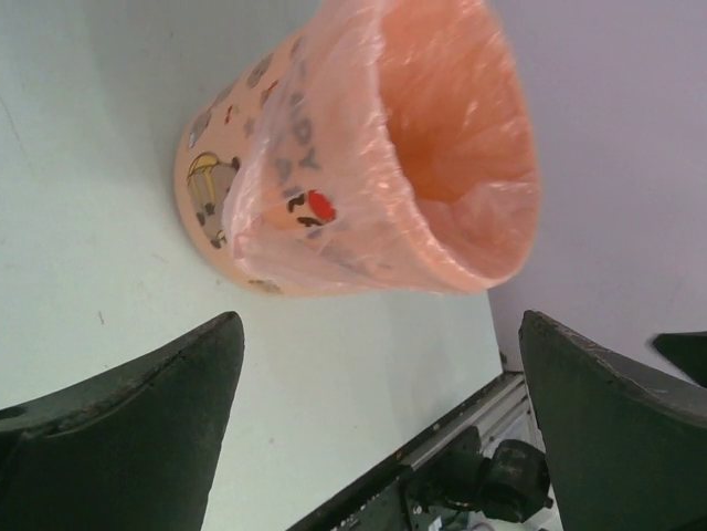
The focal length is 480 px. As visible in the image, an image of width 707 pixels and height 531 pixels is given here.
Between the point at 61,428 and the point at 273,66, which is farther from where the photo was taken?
the point at 273,66

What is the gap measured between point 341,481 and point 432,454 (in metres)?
0.165

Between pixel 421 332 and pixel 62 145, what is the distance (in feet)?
1.563

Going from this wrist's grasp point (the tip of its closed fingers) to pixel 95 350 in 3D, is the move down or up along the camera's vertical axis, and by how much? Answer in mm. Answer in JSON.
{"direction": "down", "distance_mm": 45}

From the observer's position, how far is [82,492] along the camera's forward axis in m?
0.074

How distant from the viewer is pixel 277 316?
1.616ft

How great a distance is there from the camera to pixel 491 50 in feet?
1.240

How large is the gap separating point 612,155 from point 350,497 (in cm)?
64.5

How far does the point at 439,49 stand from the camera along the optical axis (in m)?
0.377

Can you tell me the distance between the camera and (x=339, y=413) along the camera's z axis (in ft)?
1.754

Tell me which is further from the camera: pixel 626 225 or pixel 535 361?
pixel 626 225

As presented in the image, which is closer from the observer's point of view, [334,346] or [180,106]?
[180,106]

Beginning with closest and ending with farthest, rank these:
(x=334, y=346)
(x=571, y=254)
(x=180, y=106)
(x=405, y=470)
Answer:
(x=180, y=106) → (x=334, y=346) → (x=405, y=470) → (x=571, y=254)

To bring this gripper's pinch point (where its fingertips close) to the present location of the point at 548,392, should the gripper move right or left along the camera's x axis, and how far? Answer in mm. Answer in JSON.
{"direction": "right", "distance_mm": 43}

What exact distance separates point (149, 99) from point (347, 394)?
36.2 centimetres

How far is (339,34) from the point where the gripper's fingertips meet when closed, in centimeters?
18.3

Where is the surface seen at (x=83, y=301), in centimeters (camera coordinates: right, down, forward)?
(-20.0, 2.7, 36.4)

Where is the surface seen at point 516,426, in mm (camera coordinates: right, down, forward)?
(297, 292, 840)

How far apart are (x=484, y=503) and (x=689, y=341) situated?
0.324 m

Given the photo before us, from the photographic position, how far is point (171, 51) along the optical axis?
45.0 centimetres

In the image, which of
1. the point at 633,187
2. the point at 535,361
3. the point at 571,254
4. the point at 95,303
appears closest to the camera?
the point at 535,361

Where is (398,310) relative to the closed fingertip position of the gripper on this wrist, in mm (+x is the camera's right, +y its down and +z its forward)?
(53, 43, 492)

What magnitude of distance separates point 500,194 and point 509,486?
0.367 m

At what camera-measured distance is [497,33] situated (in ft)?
1.230

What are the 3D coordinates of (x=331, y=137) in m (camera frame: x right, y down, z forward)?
(-0.011, -0.069, 0.259)

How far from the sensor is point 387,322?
61.9 centimetres

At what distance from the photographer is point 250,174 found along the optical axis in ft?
0.997
